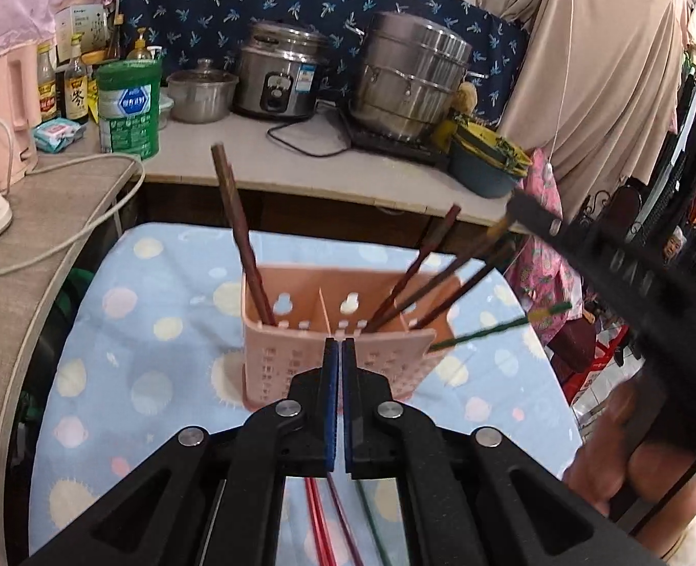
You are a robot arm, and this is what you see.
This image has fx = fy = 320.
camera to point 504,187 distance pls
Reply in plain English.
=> The depth at point 504,187 is 74 centimetres.
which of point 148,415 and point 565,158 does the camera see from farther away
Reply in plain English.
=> Seen from the camera, of point 148,415 and point 565,158 the further one is point 565,158.
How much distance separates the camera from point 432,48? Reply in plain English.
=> In camera coordinates, point 432,48 has a depth of 55 centimetres.
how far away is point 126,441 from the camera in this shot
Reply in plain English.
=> The depth of point 126,441 is 21 centimetres.
